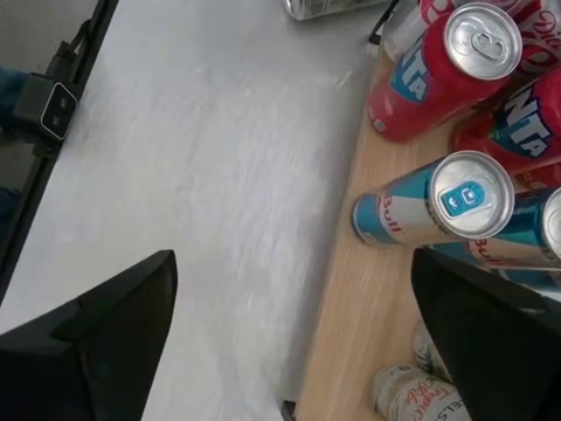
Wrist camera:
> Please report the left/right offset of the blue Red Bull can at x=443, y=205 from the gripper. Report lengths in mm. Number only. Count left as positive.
-95
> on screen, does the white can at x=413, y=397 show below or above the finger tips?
below
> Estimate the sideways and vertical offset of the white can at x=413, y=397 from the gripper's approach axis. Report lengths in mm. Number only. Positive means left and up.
-99, -160
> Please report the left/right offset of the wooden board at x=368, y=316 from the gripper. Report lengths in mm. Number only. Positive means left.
-86
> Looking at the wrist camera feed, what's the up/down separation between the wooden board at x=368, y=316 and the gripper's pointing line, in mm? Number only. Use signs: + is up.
-146
